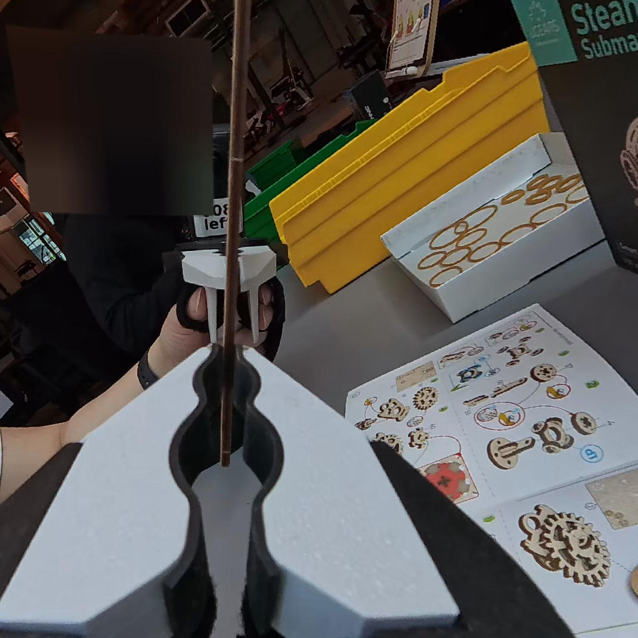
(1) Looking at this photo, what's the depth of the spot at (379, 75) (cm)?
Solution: 121.8
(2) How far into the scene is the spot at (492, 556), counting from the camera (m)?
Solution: 0.074
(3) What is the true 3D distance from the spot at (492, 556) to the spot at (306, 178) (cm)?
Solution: 69.2
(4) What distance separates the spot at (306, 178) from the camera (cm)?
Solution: 72.5
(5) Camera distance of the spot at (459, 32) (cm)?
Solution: 409.2
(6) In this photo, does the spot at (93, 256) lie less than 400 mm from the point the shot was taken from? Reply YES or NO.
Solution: NO
